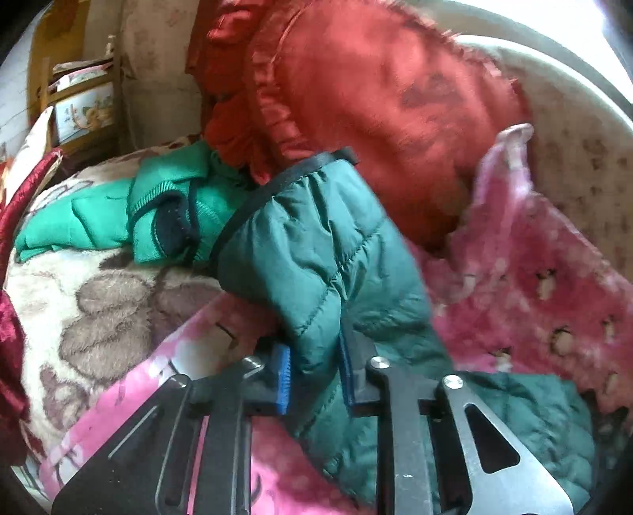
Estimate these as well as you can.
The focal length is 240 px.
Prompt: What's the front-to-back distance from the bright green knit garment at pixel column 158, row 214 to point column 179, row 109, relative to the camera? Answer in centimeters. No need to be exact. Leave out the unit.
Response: 48

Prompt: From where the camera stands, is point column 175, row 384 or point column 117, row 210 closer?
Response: point column 175, row 384

